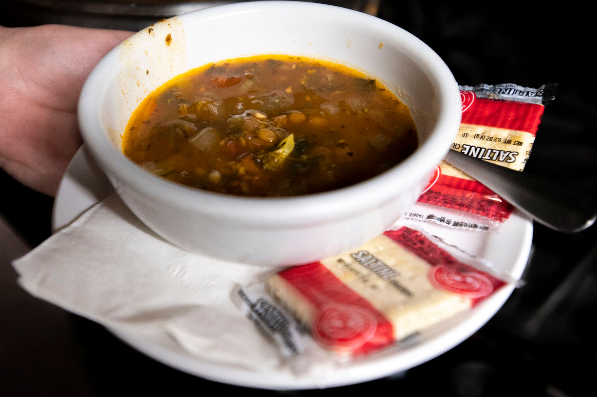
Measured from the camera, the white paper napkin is 22.0 cm away.
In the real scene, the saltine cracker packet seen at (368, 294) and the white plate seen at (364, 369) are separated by 2.9 cm, point to point.
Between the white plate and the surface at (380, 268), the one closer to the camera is the white plate.
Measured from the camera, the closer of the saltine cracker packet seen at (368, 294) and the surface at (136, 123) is the saltine cracker packet seen at (368, 294).
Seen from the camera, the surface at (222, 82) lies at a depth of 30.7 cm.
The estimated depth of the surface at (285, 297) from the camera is 22.0 cm.
